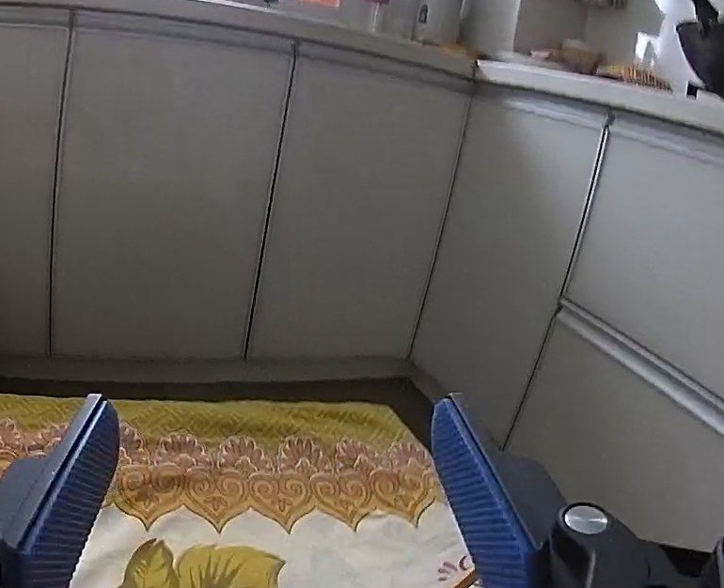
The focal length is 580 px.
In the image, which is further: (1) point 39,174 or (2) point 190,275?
(2) point 190,275

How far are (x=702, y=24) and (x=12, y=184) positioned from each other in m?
1.222

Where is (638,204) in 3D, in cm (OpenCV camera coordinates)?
(42.9, -13.0, 81.3)

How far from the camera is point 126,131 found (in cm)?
90.7

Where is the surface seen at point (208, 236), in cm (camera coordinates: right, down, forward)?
(-28.5, -10.7, 105.1)

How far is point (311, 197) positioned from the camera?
111.1 centimetres

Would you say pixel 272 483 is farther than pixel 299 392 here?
No

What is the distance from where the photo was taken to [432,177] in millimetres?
1211

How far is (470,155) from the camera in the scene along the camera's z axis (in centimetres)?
118.6

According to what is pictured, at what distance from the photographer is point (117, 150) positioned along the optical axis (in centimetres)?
91.2

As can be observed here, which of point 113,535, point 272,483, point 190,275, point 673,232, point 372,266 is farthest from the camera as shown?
point 372,266

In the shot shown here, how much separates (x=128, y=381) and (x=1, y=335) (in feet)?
0.905

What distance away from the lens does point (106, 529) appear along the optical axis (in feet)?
1.335

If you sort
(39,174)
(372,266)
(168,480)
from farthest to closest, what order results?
(372,266) → (39,174) → (168,480)

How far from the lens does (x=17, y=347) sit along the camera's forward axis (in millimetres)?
964

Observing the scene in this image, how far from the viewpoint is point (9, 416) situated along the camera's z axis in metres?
0.483

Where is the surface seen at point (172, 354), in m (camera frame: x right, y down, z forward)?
(-0.378, 0.125, 1.121)

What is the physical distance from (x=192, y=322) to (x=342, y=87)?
54.2cm

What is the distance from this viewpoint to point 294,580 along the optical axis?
1.385ft

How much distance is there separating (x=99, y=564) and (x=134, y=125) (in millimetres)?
757

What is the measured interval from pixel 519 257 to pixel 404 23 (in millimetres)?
884

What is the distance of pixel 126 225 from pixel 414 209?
59.0cm

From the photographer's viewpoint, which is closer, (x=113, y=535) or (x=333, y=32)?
(x=113, y=535)
